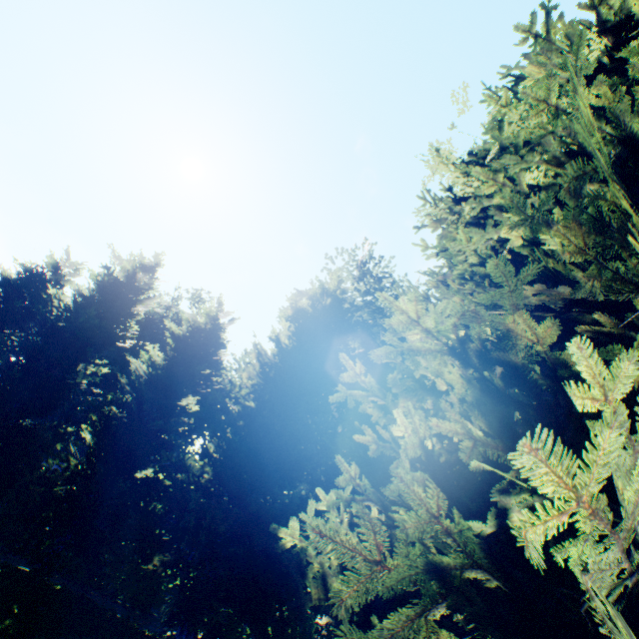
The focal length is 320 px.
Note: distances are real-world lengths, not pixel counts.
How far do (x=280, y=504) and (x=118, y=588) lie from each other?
7.15m

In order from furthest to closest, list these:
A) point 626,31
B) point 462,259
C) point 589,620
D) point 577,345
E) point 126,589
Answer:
point 126,589 → point 626,31 → point 462,259 → point 589,620 → point 577,345

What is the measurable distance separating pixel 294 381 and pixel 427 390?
312 inches

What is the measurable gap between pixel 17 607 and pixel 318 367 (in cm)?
1088

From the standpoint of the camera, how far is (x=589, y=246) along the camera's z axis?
165 inches

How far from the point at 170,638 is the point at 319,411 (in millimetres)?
8680

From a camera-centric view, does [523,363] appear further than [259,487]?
No

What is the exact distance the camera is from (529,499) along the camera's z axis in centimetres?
334

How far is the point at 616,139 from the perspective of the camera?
5.58m

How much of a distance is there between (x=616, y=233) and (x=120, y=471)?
15420 mm

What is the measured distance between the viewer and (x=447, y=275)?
12.7 m

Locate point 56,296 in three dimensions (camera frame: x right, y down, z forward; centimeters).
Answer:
(-1172, -105, 1423)

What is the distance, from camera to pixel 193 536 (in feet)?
30.6

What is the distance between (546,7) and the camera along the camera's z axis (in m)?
9.26

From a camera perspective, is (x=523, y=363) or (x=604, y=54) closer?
(x=523, y=363)

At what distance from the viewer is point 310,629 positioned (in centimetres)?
1141

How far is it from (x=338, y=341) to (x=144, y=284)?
453 inches

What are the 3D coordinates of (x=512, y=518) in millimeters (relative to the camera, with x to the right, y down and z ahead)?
(2061, 2125, 3408)

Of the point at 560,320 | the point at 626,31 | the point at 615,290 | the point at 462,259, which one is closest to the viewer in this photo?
the point at 615,290

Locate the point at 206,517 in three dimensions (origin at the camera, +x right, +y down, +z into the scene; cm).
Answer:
(-344, 602, 971)

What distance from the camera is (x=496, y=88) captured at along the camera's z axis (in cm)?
1334

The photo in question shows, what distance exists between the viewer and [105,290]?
16297 millimetres

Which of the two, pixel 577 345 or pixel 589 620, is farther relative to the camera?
pixel 589 620
